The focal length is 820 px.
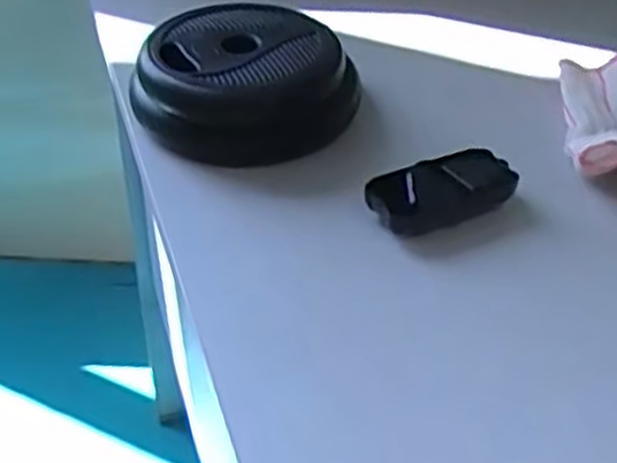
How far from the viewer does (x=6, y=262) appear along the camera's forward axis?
1629mm

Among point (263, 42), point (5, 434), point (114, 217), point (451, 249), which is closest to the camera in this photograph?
point (451, 249)

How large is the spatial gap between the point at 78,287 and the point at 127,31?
0.820 metres

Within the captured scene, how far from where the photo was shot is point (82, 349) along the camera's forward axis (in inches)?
57.70

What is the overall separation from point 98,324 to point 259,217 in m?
0.958

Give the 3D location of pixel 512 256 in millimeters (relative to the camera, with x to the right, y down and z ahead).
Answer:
(147, 17, 597)

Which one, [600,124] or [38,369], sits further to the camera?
[38,369]

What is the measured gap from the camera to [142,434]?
4.587ft

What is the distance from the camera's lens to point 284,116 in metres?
0.652

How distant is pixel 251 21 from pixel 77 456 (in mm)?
927

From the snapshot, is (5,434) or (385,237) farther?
(5,434)

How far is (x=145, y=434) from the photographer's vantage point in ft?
4.596

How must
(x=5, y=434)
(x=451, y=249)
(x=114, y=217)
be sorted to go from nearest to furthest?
1. (x=451, y=249)
2. (x=5, y=434)
3. (x=114, y=217)

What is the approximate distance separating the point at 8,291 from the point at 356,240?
112.9cm

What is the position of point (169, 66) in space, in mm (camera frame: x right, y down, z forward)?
(-108, -129, 632)

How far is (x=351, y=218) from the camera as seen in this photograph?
0.605 m

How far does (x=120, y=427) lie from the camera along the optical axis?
1391 mm

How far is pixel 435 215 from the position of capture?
0.598m

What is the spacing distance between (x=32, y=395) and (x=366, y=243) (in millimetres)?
1000

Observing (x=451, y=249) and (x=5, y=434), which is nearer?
(x=451, y=249)

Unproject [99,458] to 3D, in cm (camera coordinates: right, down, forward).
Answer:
(-33.9, 36.7, 135.6)

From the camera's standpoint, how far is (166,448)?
54.41 inches

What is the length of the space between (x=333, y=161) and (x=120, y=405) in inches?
34.18
